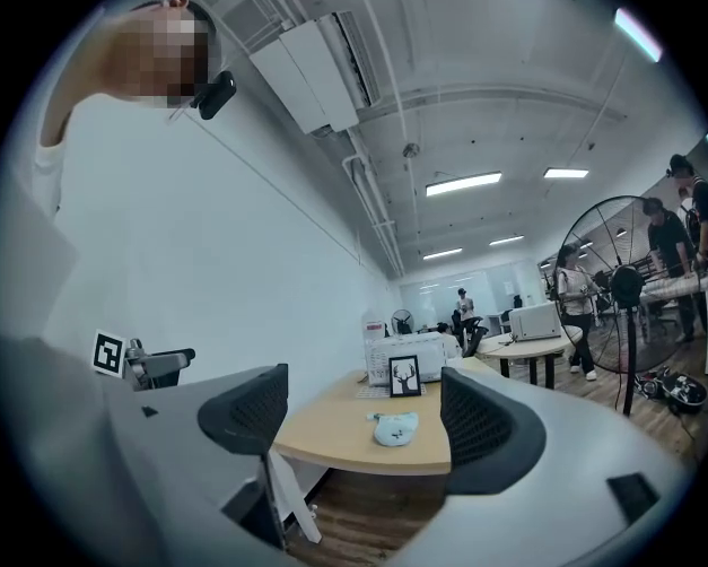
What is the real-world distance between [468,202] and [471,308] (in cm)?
288.1

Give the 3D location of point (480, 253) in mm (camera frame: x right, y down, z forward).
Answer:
(4355, -1041, 5022)

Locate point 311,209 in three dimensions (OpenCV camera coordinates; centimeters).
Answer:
(-43.0, -73.8, 160.1)

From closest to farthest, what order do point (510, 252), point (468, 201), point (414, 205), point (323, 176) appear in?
point (323, 176), point (414, 205), point (468, 201), point (510, 252)

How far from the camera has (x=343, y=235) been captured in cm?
238.3

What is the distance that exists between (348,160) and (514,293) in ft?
21.186

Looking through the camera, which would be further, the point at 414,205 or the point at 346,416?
the point at 414,205

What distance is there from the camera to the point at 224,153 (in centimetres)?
68.3

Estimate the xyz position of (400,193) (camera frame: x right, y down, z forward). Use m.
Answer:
(0.993, -1.946, 3.367)

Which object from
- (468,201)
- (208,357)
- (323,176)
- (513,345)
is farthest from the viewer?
(468,201)

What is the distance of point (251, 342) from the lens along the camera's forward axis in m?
0.714

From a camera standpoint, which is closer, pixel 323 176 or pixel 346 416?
pixel 346 416

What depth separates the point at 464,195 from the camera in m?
3.466

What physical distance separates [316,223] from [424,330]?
5075mm

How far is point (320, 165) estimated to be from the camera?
2.039 m

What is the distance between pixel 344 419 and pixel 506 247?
695.9 centimetres

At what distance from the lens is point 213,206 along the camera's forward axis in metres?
0.636

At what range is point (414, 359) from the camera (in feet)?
2.700

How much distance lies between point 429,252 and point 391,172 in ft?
12.119

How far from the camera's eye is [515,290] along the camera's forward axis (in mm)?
4491

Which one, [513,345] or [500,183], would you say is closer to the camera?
[513,345]

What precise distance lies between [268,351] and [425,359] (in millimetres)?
831

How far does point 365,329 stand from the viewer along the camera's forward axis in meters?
2.305
